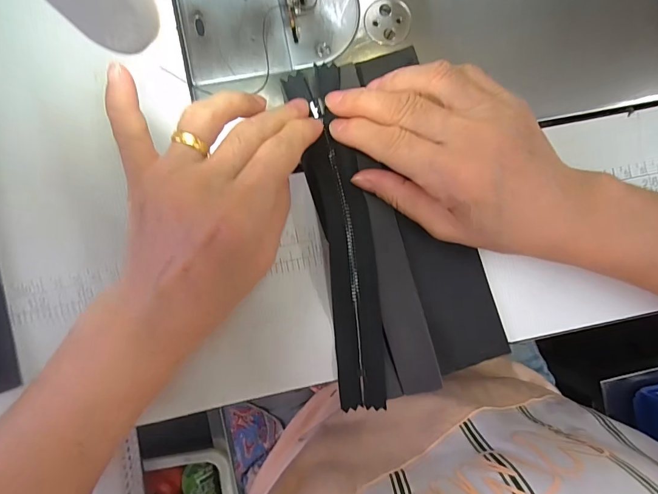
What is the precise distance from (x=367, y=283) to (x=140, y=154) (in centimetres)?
12.7

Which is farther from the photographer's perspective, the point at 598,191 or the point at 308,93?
the point at 308,93

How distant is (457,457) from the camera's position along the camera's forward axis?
0.21 m

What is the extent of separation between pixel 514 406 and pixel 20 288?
316 millimetres

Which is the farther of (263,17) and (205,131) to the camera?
(263,17)

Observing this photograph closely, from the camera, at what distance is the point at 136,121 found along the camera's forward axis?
0.531 ft

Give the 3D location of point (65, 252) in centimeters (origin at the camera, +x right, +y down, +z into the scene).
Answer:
(-14.1, 0.3, 20.6)

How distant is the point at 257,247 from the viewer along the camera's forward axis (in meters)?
0.17

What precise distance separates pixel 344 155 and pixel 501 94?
0.275ft

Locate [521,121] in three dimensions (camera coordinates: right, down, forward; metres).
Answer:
(0.090, -0.058, 0.172)

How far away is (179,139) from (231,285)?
68mm

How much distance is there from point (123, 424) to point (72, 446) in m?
0.02

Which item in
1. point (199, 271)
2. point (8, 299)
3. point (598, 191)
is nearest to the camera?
point (199, 271)

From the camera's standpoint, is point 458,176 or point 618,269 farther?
point 618,269

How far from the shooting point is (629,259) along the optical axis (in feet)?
0.59

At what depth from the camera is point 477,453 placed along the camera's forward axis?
0.21 metres

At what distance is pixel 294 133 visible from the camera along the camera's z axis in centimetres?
17.6

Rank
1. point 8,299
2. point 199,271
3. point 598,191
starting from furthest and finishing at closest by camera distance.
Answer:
point 8,299 > point 598,191 > point 199,271

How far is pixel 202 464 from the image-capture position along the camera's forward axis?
79.2cm

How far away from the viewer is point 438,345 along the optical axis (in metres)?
0.21

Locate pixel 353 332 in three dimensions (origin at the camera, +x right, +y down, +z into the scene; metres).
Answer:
(0.014, 0.048, 0.210)

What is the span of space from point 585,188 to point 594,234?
23 mm

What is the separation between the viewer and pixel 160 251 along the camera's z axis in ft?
0.53
